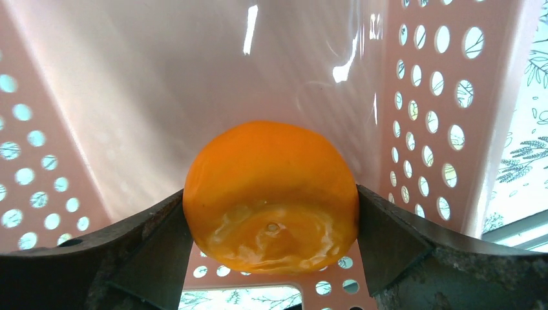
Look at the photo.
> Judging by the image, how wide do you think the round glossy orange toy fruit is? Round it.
The round glossy orange toy fruit: about 3 inches.
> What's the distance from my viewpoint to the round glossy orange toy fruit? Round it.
That's 4 inches.
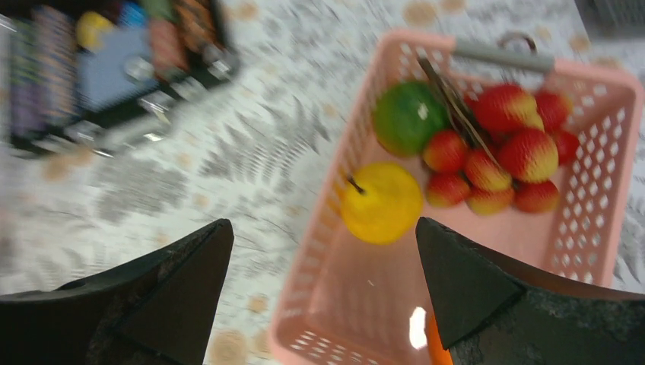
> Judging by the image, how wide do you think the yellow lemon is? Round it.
The yellow lemon: about 3 inches.
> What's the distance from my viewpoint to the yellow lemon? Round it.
That's 10 inches.
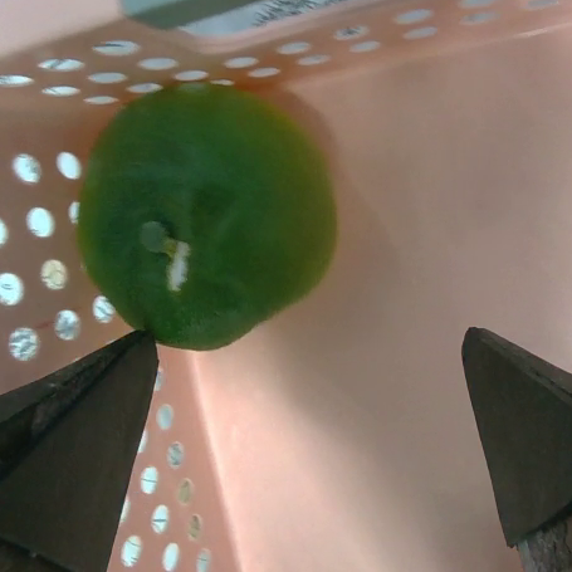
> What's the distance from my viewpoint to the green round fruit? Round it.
That's 5 inches.
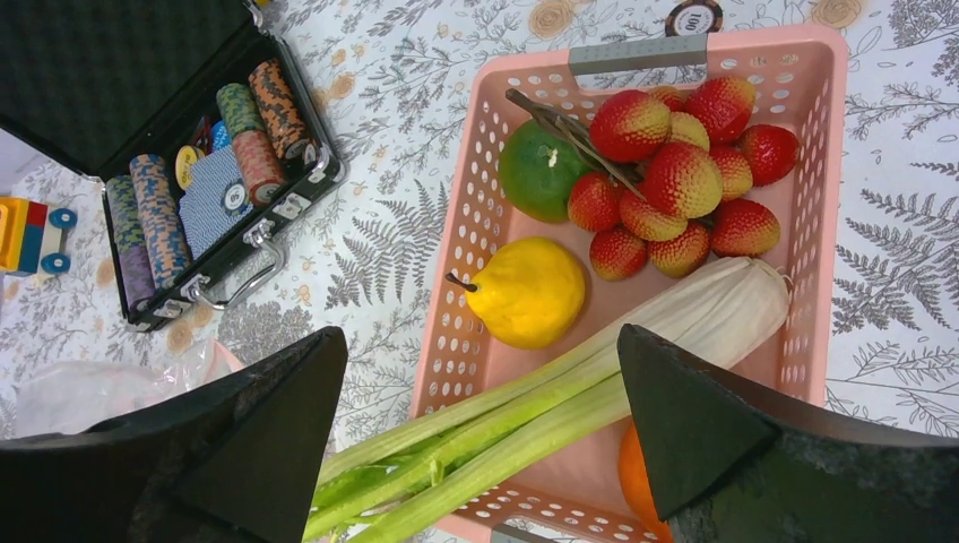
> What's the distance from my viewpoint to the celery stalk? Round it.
That's 11 inches.
